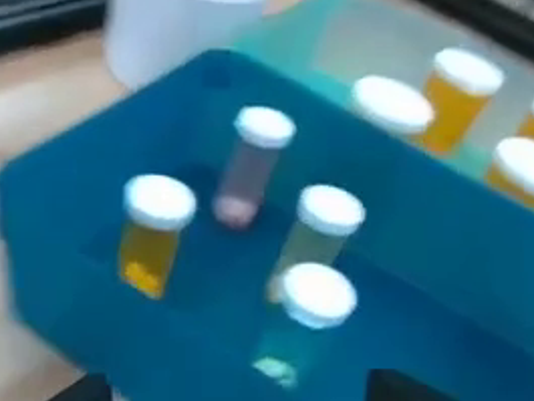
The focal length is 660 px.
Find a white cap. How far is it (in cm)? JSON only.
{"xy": [158, 196], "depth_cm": 26.5}
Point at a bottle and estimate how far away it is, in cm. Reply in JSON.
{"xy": [264, 127], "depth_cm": 32.1}
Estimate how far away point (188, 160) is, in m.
0.387
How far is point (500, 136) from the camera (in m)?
0.512
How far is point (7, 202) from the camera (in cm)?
24.0
